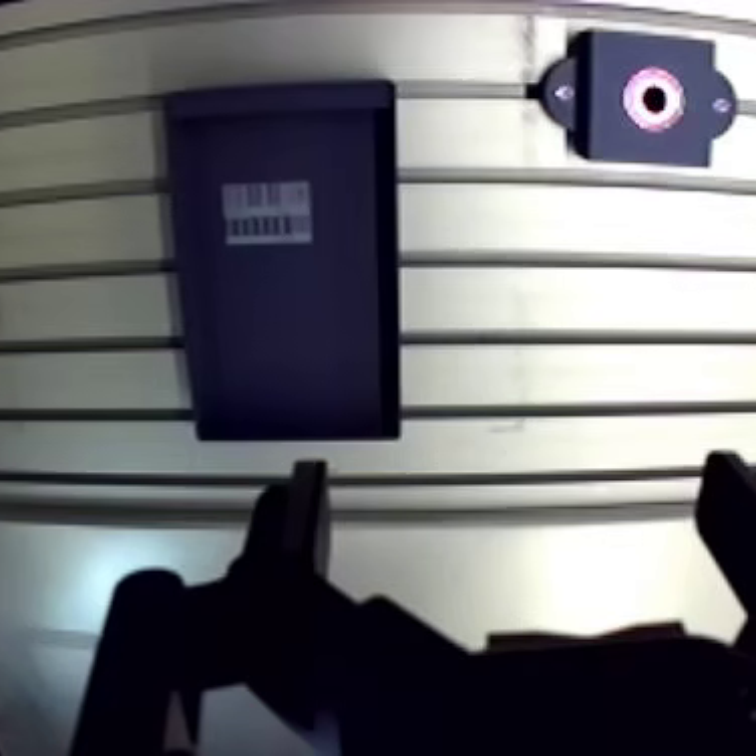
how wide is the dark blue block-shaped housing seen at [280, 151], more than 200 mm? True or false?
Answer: false
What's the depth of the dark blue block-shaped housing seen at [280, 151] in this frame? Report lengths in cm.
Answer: 41.9
